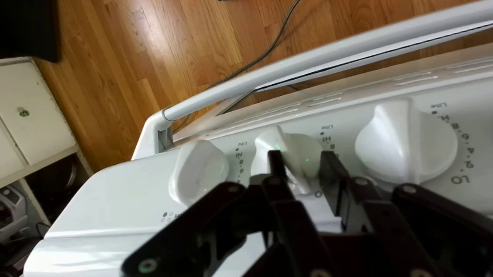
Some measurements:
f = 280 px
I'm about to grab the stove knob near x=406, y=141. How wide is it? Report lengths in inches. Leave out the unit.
1.8
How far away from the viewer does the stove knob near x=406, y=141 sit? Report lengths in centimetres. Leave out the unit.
14.3
